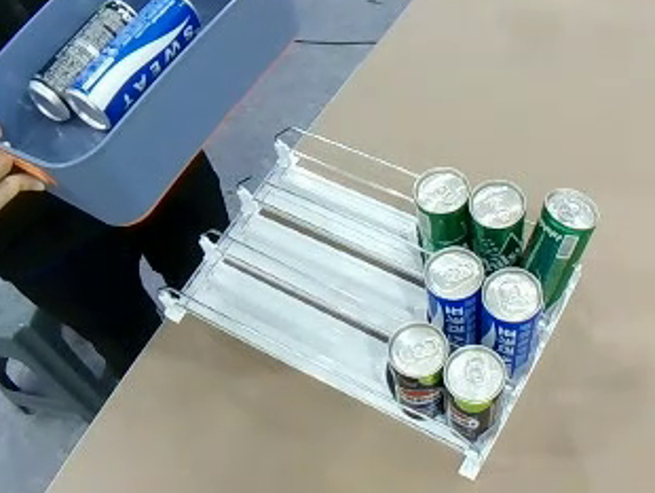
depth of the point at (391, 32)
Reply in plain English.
The point at (391, 32) sits 100.7 cm from the camera.
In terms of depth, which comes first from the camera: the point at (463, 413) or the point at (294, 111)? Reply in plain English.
Of the point at (463, 413) and the point at (294, 111), the lower depth value goes to the point at (463, 413).
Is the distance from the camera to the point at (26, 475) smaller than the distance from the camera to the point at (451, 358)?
no
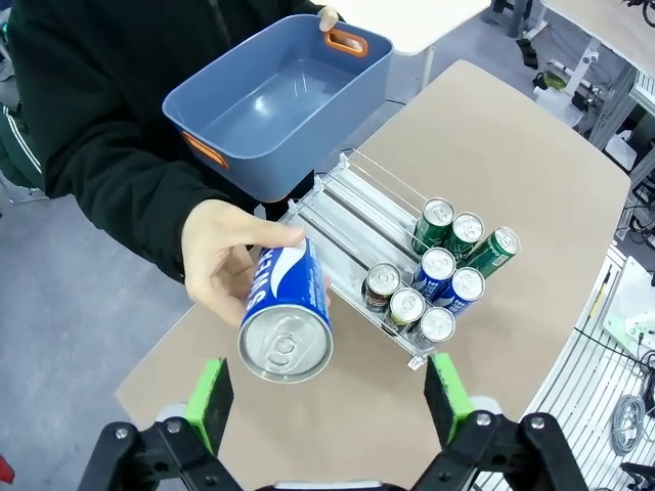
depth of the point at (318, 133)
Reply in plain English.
The point at (318, 133) sits 42.5 cm from the camera.
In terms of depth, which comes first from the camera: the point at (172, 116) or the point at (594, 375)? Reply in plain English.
Of the point at (172, 116) and the point at (594, 375), the lower depth value goes to the point at (172, 116).
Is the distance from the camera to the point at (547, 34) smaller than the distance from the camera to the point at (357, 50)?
no
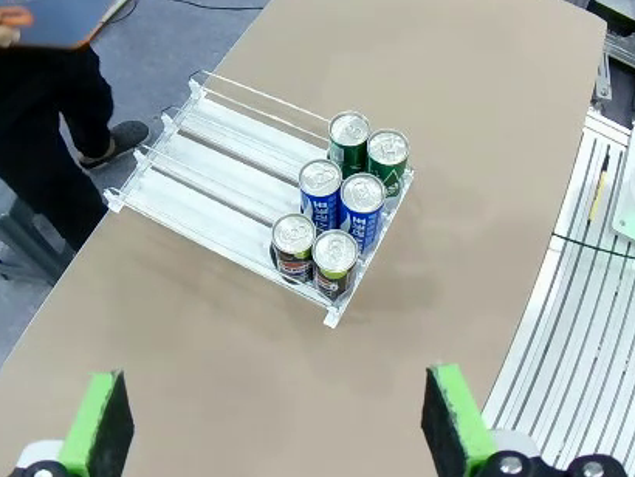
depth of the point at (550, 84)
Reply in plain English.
The point at (550, 84) sits 87.0 cm from the camera.
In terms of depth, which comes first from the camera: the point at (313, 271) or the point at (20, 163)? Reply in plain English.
Of the point at (313, 271) and the point at (20, 163), the lower depth value goes to the point at (313, 271).
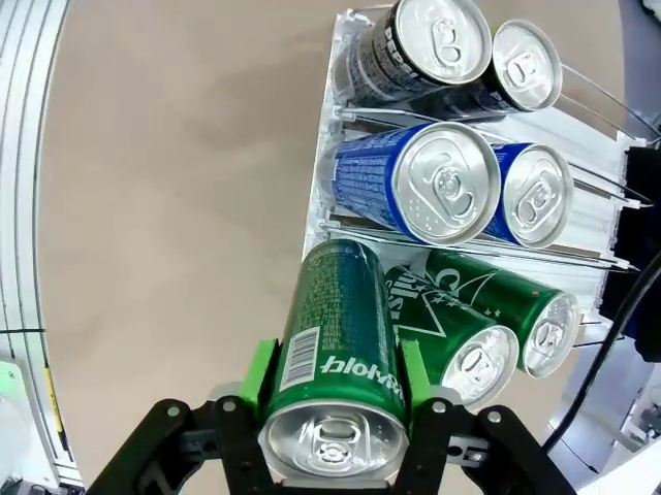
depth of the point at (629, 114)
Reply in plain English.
The point at (629, 114) sits 33.6 cm from the camera.
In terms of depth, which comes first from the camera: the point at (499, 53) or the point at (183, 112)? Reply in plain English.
Of the point at (499, 53) and the point at (183, 112), the lower depth value goes to the point at (499, 53).
